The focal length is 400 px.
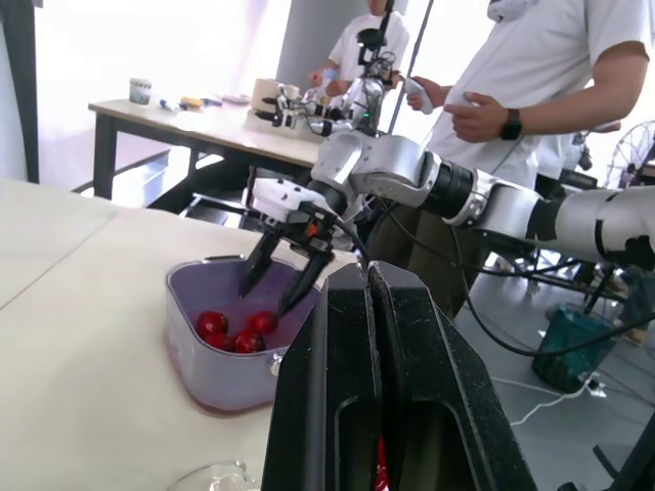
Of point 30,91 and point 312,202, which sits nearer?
point 312,202

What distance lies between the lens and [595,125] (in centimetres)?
82.3

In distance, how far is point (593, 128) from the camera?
2.734ft

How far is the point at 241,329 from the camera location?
15.50 inches

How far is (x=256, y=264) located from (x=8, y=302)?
250 mm

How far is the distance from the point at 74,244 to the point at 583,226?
22.59 inches

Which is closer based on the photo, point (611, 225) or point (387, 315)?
point (387, 315)

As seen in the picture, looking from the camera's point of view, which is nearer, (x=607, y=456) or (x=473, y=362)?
(x=473, y=362)

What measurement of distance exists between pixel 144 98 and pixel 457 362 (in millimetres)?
1439

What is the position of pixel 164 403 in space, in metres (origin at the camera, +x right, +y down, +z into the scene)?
(-0.138, 0.132, 0.333)

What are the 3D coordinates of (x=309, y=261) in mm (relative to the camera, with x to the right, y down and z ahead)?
(-19, 15, 372)

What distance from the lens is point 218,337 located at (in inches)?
14.47

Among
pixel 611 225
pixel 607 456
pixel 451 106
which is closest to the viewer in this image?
pixel 611 225

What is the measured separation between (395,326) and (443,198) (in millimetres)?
349

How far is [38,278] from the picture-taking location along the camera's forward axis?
43.7 cm

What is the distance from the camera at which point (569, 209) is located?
0.362 meters

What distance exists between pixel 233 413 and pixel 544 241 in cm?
32.5

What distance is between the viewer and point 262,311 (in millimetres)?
408

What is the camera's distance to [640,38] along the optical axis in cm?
78.5

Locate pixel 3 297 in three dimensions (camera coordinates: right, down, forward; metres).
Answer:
(-0.326, 0.052, 0.397)

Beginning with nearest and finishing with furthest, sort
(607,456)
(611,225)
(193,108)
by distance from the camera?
(611,225) → (607,456) → (193,108)

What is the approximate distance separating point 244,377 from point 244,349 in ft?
0.134

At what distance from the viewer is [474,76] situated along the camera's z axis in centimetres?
94.7
